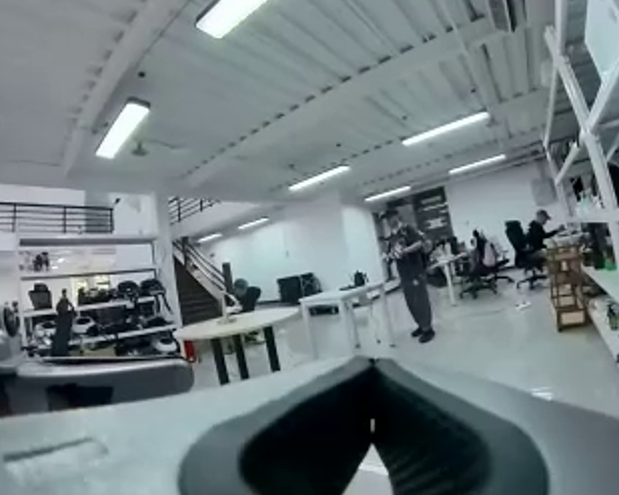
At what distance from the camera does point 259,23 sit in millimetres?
1951

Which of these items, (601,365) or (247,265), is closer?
(601,365)

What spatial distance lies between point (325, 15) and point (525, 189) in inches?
162.64

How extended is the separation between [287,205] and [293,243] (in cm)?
62.4

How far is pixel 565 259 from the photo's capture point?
7.003 ft

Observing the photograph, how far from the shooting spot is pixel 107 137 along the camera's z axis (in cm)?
258.2

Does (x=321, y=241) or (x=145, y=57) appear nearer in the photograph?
(x=145, y=57)

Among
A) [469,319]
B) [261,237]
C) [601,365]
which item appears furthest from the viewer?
[261,237]

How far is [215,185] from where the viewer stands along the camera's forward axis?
15.918ft

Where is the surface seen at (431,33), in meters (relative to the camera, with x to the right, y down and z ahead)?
(1.034, -1.933, 2.139)

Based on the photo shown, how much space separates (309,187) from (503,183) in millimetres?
3246

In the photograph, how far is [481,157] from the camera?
415.6cm

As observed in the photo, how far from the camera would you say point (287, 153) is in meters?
4.542

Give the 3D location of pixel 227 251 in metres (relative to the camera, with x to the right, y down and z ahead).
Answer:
(-1.527, 0.086, 5.693)

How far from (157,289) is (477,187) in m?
5.167

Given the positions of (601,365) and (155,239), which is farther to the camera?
(155,239)

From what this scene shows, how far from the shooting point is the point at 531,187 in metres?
3.970

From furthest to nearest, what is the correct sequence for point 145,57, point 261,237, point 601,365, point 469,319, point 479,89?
point 261,237
point 469,319
point 479,89
point 145,57
point 601,365

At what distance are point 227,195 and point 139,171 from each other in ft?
4.656

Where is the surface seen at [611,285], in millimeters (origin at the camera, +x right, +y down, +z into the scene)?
(1713, 287, 1210)

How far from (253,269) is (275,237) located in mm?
733

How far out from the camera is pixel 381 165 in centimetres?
455.4

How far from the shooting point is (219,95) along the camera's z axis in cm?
285.8
